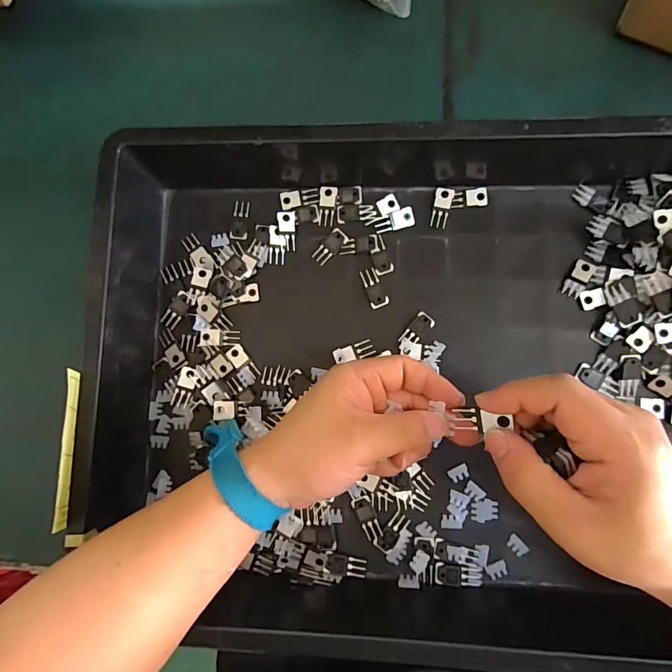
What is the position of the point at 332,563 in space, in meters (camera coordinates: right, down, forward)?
(-0.003, 0.184, 0.333)

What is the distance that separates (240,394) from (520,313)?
9.70 inches

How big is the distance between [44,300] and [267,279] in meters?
0.236

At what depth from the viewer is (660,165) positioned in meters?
0.335

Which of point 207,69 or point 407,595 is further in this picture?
point 207,69

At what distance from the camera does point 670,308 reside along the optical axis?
0.316m

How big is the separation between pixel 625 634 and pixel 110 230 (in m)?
0.486

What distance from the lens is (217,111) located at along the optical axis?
1.339 ft

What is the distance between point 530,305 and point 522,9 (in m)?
0.276

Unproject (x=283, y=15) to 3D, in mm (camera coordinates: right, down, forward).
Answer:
(-53, -322, 413)

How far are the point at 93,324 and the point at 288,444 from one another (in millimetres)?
179

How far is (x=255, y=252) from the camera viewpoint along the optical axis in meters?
0.367

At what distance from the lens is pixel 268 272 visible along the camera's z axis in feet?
1.203

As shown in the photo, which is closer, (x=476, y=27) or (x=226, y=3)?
(x=476, y=27)

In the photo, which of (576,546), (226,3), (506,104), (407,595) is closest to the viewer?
(576,546)

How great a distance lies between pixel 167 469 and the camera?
0.355m

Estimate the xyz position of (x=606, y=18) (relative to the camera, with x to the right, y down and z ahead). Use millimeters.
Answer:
(242, -284, 367)

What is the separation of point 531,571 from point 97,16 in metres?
0.650

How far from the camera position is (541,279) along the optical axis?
1.132 feet

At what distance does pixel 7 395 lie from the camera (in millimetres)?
399

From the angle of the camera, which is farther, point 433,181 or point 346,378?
point 433,181

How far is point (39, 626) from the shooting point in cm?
22.0

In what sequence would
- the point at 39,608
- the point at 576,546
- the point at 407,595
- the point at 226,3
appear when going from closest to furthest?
the point at 576,546 < the point at 39,608 < the point at 407,595 < the point at 226,3
